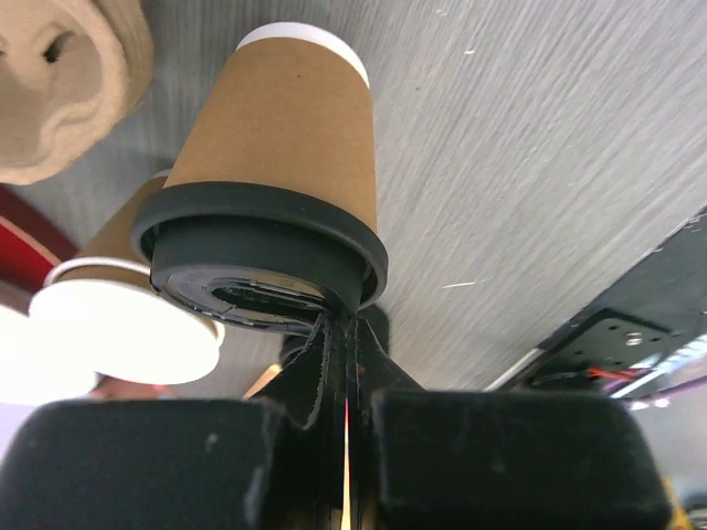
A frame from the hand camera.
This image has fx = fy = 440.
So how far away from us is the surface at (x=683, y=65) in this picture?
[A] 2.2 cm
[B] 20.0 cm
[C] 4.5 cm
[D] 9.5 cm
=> B
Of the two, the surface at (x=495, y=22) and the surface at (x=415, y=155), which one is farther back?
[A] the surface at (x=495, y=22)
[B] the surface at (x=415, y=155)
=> B
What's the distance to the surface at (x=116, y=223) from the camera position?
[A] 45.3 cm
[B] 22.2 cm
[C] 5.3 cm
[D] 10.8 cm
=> B
